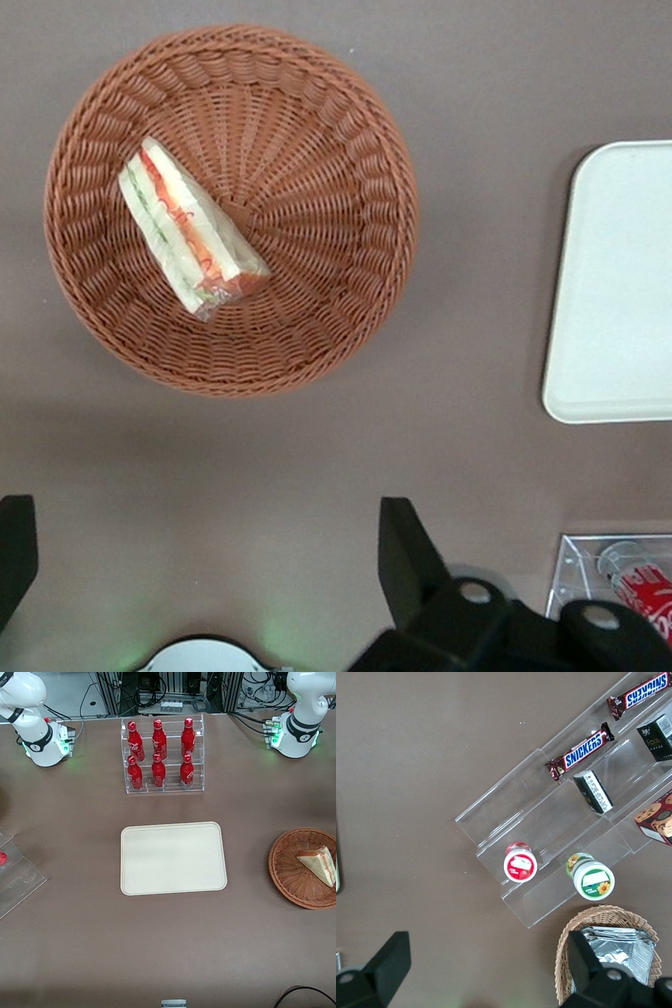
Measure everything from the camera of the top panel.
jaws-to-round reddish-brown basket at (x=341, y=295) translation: 9 cm right, then 1 cm up, then 36 cm forward
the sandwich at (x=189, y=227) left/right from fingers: 3 cm left
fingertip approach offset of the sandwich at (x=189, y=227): 27 cm
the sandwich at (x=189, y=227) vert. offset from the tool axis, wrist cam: 7 cm up
